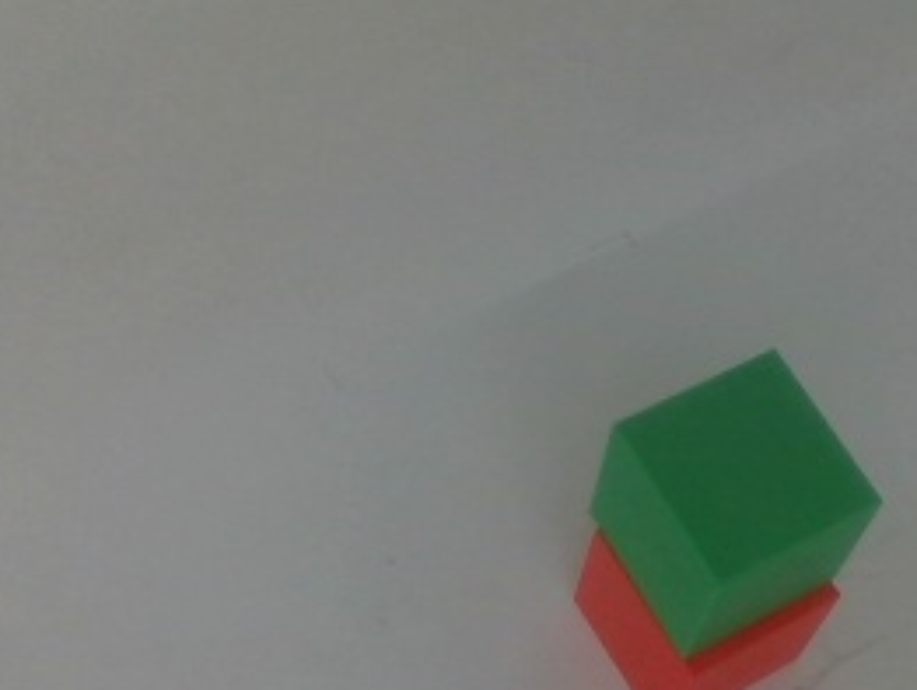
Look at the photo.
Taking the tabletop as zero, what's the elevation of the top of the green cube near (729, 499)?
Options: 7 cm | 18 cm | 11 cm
11 cm
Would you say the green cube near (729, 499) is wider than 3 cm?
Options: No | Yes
Yes
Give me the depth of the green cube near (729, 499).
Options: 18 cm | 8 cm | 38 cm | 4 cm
38 cm
